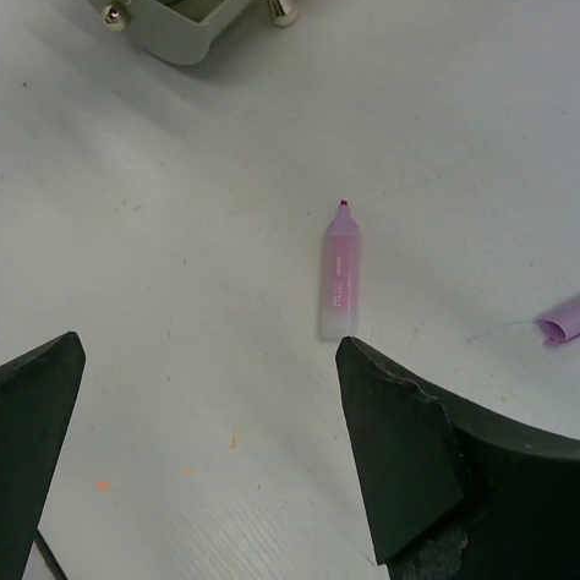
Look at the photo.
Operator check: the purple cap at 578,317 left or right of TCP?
Right

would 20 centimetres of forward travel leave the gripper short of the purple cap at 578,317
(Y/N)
N

